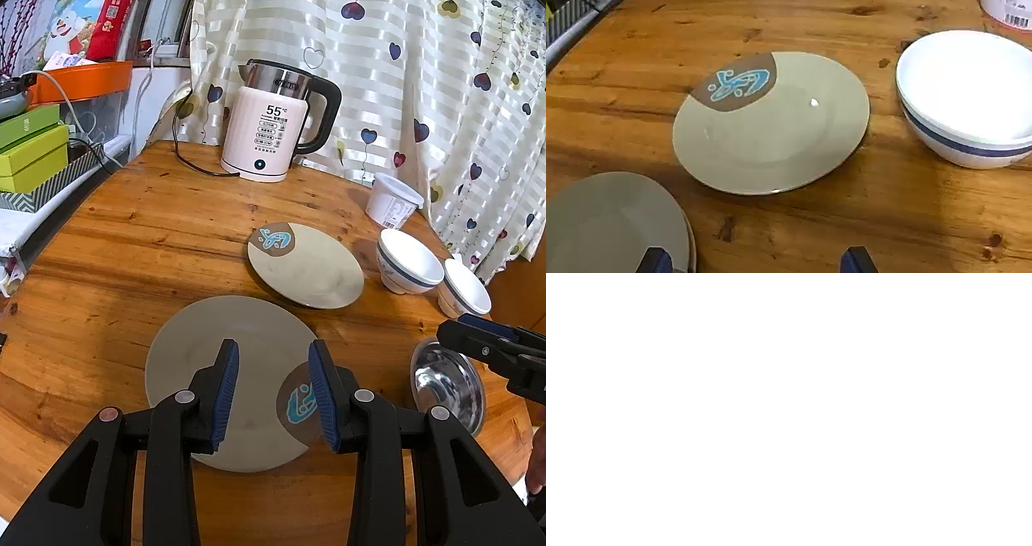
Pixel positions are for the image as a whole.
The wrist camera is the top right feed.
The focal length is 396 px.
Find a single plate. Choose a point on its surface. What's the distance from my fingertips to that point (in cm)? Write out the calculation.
Where the fingertips would meet: pixel (756, 261), depth: about 12.9 cm
Single plate: pixel (773, 130), depth: about 29.7 cm
Ahead = object depth - fingertip depth = 29.7 - 12.9 = 16.8 cm
Right of the fingertips: about 1.4 cm
Down from the fingertips: about -5.4 cm
Distance = sqrt(ahead^2 + right^2 + down^2) = sqrt(16.8^2 + 1.4^2 + (-5.4)^2) = 17.7 cm
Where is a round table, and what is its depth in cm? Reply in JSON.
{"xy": [883, 232], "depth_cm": 23.0}
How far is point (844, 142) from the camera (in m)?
0.261
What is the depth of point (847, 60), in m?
0.344
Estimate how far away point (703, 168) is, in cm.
27.8
